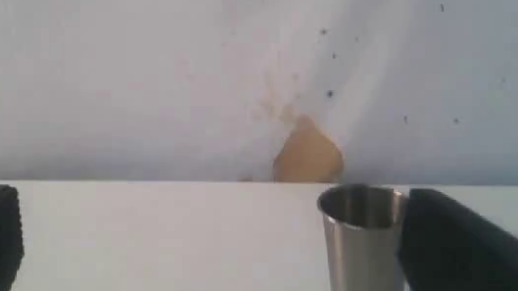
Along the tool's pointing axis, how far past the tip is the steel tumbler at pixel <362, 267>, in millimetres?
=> That'd be 241 millimetres.
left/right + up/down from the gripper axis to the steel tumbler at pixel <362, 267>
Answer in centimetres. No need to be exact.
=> You'd move 14 centimetres to the right and 23 centimetres down.
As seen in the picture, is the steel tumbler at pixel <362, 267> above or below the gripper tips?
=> In the picture, the steel tumbler at pixel <362, 267> is below the gripper tips.
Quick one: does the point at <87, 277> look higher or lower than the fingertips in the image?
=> The point at <87, 277> is lower in the image.
